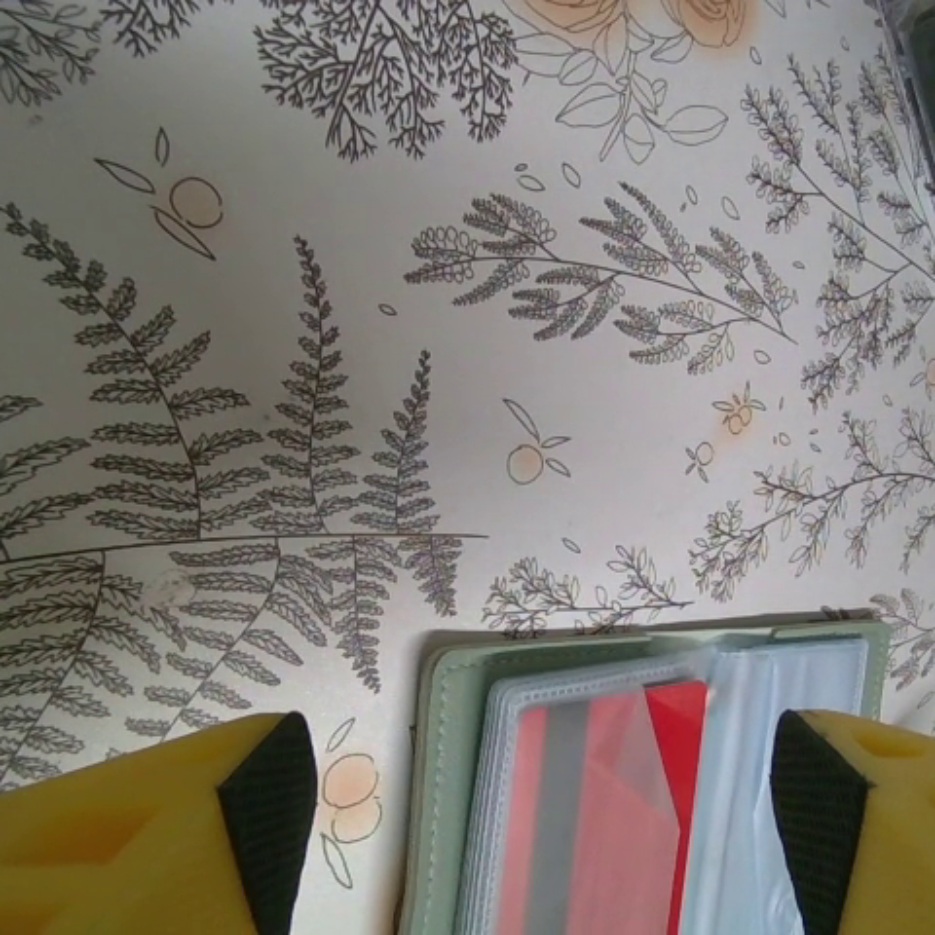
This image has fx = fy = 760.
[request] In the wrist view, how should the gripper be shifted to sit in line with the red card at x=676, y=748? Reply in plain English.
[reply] In the wrist camera view, aligning the jaws with the red card at x=676, y=748 takes a move of 3.1 cm to the right and 5.8 cm down.
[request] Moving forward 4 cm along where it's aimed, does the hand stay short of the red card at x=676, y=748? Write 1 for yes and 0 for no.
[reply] 1
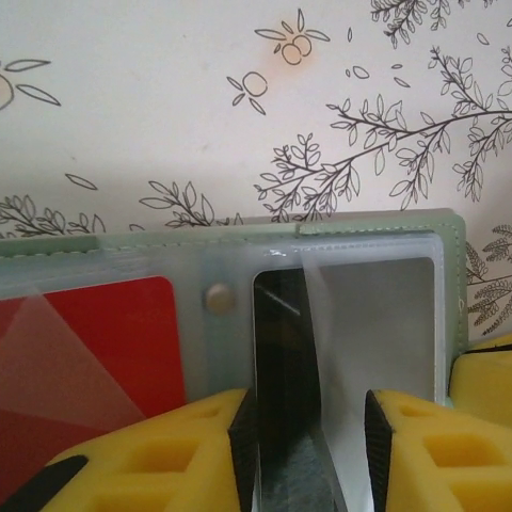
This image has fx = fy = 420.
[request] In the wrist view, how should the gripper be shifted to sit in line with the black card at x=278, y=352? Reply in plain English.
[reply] In the wrist camera view, aligning the jaws with the black card at x=278, y=352 takes a move of 0.8 cm to the left and 0.9 cm up.
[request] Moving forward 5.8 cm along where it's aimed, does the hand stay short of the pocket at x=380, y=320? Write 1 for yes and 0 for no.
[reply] 0
